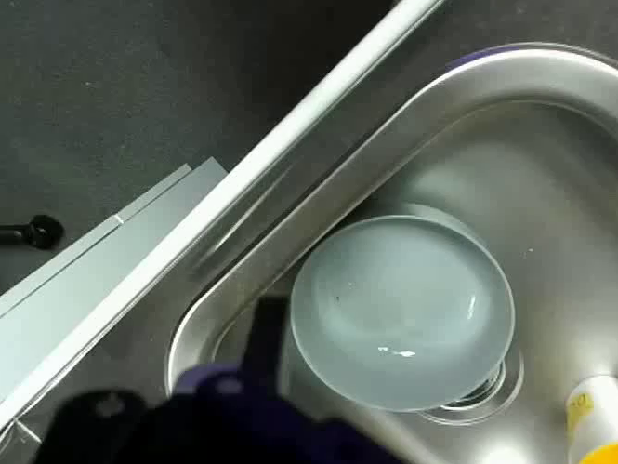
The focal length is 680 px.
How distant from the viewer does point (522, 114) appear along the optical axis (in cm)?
51.4

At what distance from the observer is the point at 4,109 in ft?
4.534

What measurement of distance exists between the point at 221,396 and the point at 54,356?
0.348 meters

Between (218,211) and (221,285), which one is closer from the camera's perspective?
(218,211)

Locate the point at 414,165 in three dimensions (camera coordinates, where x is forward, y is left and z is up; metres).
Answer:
(0.548, -0.085, 0.053)

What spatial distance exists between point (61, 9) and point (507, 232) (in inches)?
41.30

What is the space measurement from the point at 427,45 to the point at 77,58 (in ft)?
3.582

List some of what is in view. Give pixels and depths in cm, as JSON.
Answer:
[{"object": "sink", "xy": [569, 189], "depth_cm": 54.7}, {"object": "gray bowl", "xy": [402, 316], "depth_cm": 60.6}]

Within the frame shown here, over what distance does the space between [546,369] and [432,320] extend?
4.56 inches

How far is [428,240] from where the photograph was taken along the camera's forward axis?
57.9 cm

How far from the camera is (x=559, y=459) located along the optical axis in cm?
63.5

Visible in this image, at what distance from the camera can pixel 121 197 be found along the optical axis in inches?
55.83

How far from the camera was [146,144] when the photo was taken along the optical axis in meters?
1.372

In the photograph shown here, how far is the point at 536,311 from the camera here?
592 millimetres

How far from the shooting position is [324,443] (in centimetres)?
9.3

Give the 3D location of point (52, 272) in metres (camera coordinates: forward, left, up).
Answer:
(0.792, 0.294, -0.048)

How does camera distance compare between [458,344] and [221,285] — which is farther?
[458,344]
